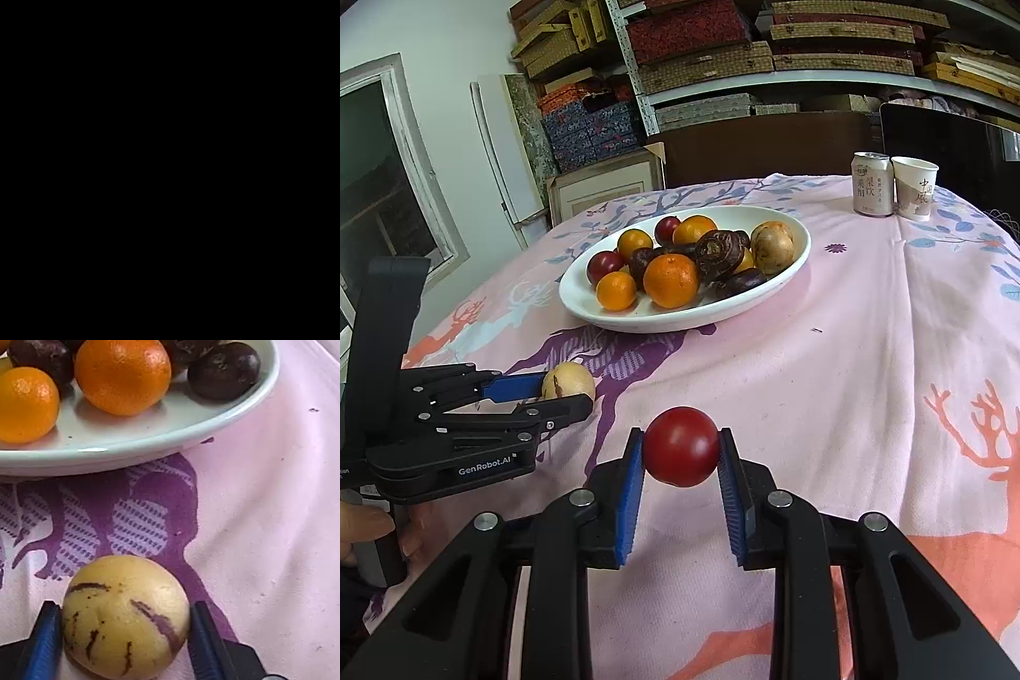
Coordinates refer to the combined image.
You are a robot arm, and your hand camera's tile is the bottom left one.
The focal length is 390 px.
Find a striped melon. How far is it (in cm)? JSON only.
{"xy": [125, 618], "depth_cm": 10.3}
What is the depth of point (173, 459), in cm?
18.8
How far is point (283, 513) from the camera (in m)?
0.167
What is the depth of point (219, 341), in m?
0.189
